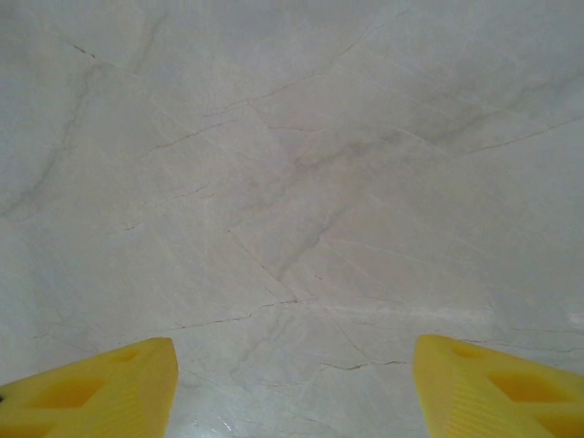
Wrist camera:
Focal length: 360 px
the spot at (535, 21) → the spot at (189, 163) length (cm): 18
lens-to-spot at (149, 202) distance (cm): 23
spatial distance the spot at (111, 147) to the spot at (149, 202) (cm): 4
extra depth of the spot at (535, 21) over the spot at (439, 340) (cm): 5
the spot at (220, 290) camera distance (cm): 23
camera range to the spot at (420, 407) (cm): 21
